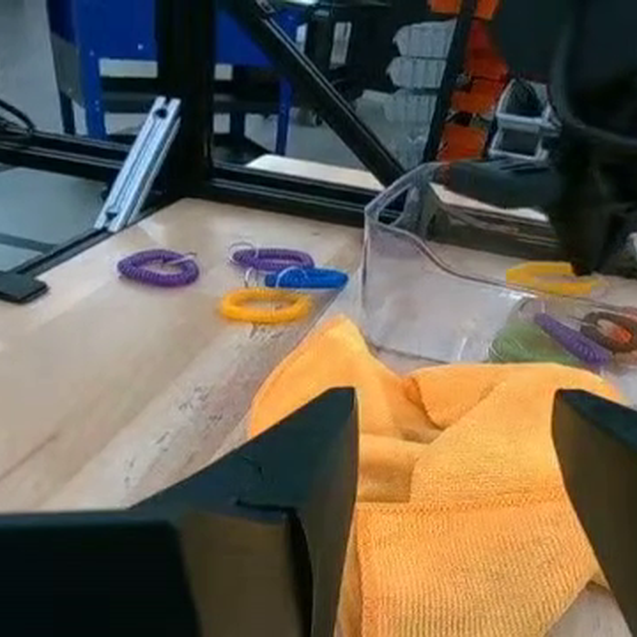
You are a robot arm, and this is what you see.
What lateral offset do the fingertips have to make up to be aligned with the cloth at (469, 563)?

Something like 2.2 centimeters to the right.

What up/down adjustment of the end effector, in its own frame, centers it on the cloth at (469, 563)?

Offset is 12.1 centimeters down.

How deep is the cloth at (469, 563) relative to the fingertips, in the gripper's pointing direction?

The cloth at (469, 563): 8.9 centimeters.

